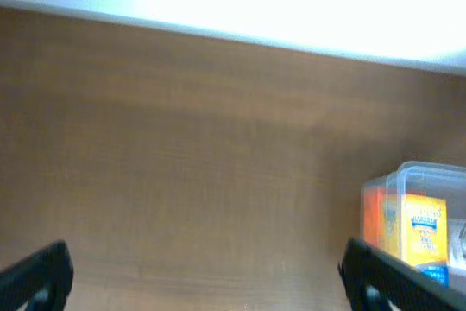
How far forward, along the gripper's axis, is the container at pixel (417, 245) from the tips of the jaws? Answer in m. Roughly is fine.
That'd be 0.18 meters.
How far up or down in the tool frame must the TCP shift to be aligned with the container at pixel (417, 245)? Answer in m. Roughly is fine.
Shift 0.17 meters down.
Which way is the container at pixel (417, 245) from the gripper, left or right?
Right.
